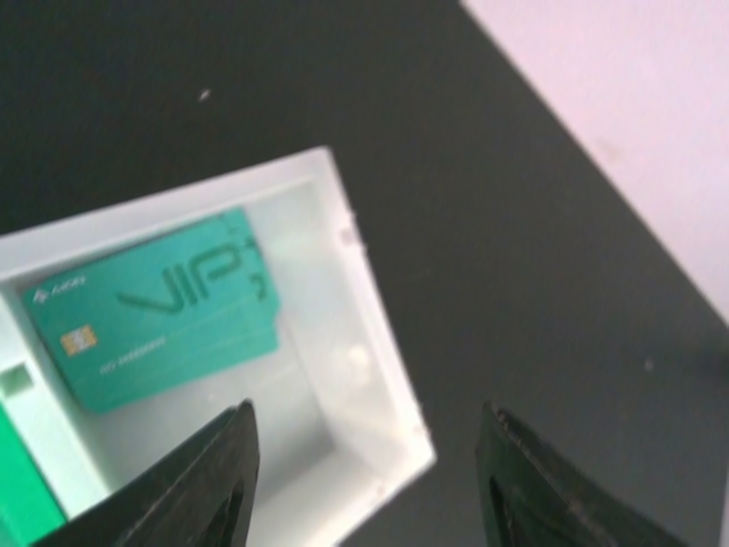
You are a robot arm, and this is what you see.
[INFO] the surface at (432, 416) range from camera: 0.302 m.
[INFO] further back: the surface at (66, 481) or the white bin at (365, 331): The white bin at (365, 331).
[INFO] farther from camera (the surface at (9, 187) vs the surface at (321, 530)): The surface at (321, 530).
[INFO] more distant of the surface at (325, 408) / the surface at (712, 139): The surface at (712, 139).
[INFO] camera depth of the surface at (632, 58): 0.322 m.
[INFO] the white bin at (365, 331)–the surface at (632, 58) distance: 0.301 m.
